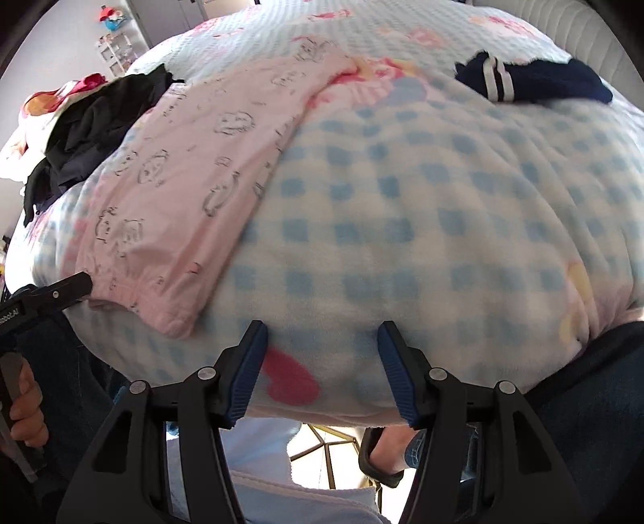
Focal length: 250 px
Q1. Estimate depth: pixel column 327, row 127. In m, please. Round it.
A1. I'd estimate 0.17 m.

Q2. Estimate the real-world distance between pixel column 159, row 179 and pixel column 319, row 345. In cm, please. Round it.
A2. The distance is about 19 cm.

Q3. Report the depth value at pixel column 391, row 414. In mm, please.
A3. Roughly 103 mm.

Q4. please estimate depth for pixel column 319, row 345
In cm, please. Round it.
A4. It's about 11 cm away.

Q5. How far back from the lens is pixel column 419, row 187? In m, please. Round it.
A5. Approximately 0.12 m.

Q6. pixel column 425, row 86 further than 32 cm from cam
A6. No.

